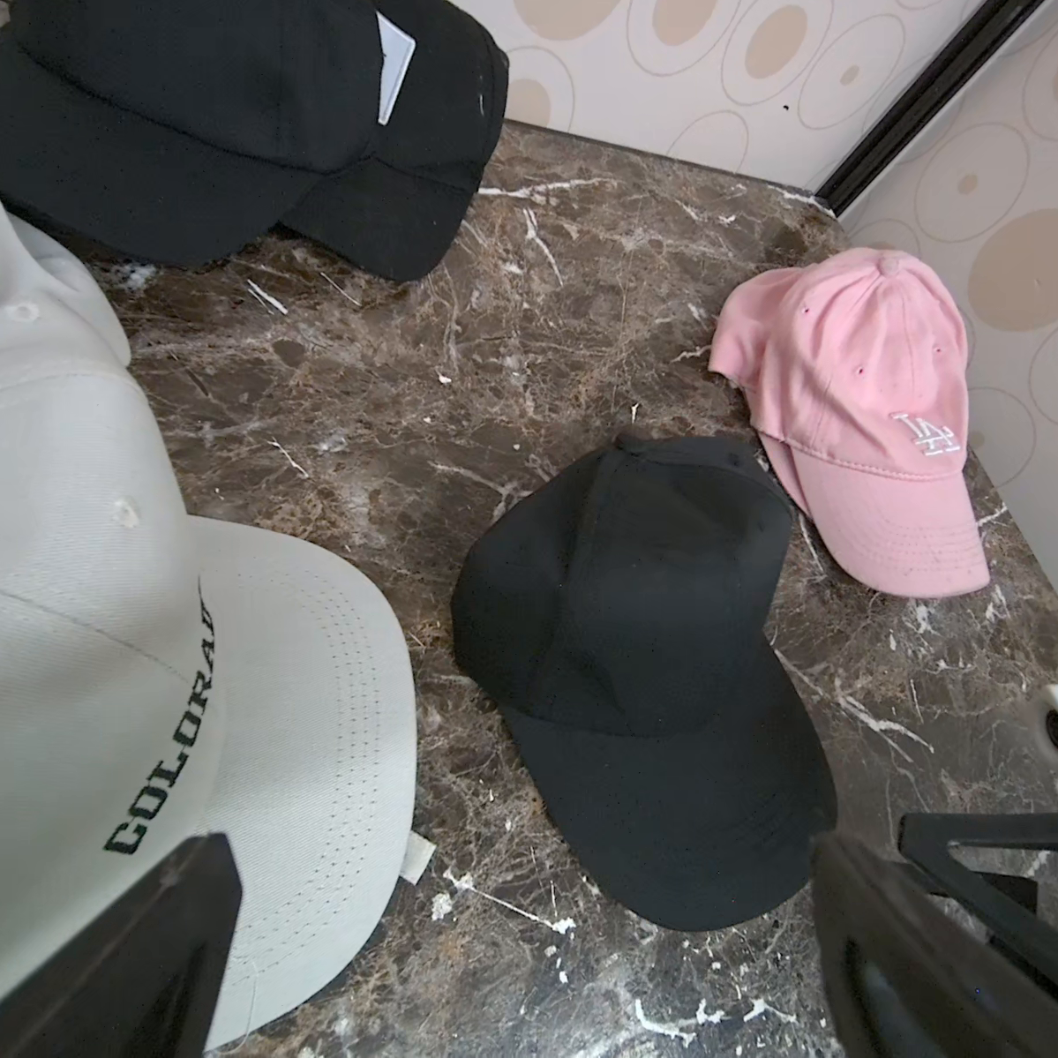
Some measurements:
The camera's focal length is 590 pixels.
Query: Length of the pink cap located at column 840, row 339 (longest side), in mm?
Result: 216 mm
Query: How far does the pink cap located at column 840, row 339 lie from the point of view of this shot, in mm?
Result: 416 mm
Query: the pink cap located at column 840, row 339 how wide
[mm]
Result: 141 mm
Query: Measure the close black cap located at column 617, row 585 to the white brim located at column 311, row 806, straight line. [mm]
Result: 143 mm
